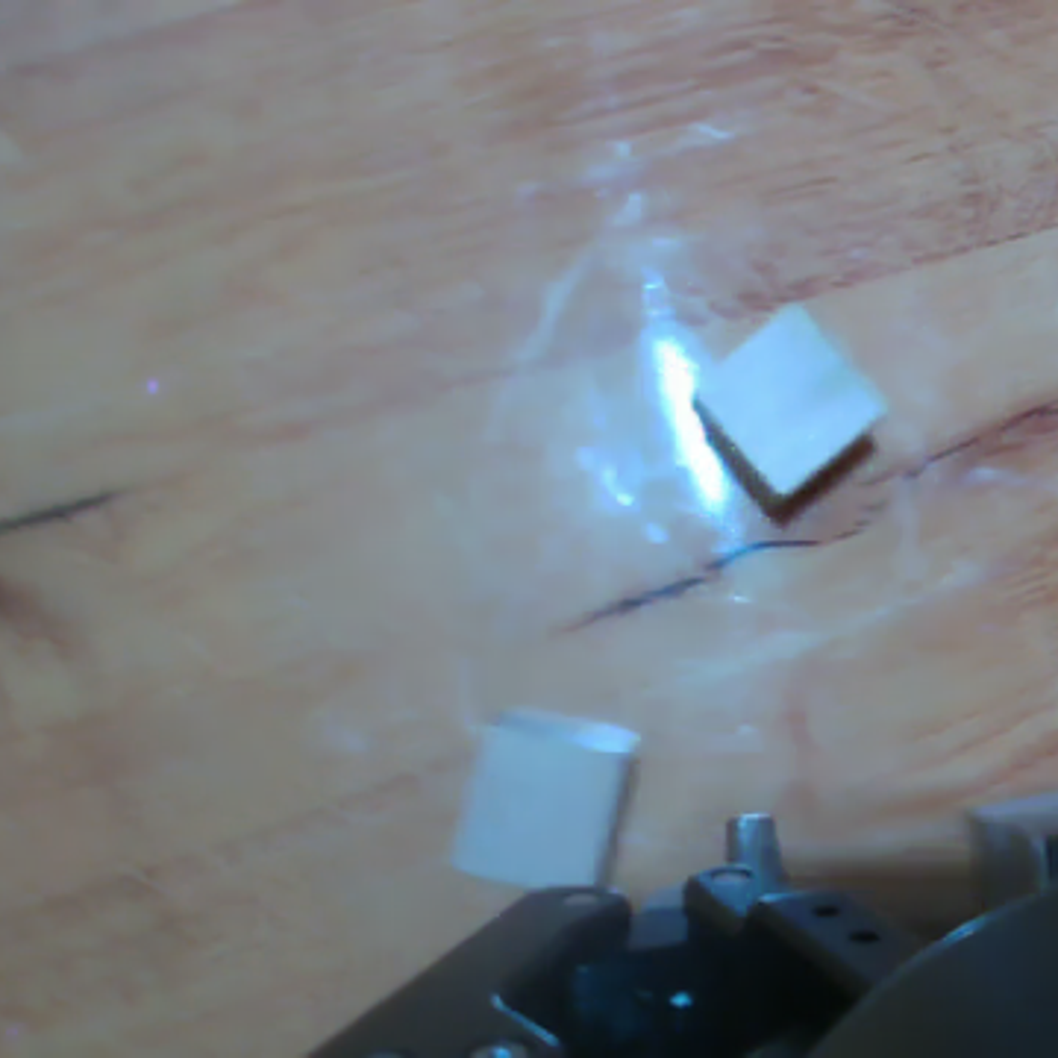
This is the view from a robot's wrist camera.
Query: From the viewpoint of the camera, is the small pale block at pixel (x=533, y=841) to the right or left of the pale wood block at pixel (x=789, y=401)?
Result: Left.
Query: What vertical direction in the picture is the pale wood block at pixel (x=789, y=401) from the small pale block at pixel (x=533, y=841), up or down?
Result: Up.
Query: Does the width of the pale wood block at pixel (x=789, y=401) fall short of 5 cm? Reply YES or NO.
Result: YES.
